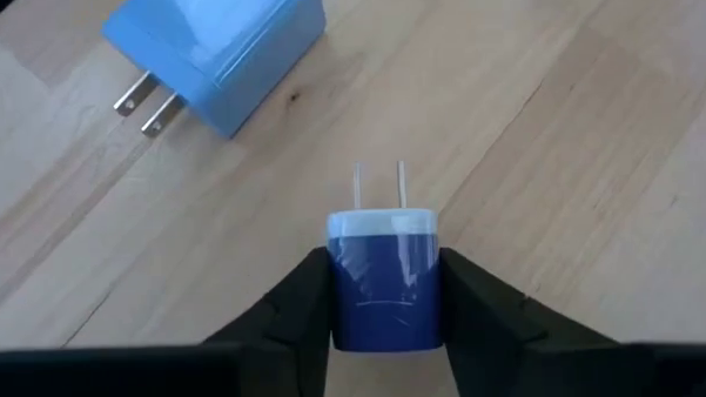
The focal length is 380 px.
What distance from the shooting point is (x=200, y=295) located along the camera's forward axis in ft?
0.40

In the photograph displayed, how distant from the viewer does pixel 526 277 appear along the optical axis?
116mm

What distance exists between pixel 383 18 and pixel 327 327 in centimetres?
11.0

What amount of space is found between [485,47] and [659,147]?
0.214 ft

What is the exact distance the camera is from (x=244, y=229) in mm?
125

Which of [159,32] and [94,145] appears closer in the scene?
[159,32]

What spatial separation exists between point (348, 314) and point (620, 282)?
8.6cm

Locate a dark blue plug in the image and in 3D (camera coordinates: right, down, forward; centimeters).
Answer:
(382, 280), at (0.7, 1.9, 8.9)

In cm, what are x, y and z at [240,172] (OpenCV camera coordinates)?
(-3.8, -0.9, 13.0)

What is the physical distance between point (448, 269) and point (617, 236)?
65 millimetres

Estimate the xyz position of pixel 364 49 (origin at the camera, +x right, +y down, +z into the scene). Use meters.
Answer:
(0.004, -0.053, 0.137)

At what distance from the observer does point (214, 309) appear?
0.12 metres

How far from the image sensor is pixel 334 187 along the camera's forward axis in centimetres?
12.6

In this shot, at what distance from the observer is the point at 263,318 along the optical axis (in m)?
0.07

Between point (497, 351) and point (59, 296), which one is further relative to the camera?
point (59, 296)

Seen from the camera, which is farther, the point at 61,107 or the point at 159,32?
the point at 61,107

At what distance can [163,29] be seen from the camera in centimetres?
11.0

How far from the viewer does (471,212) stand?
122 mm
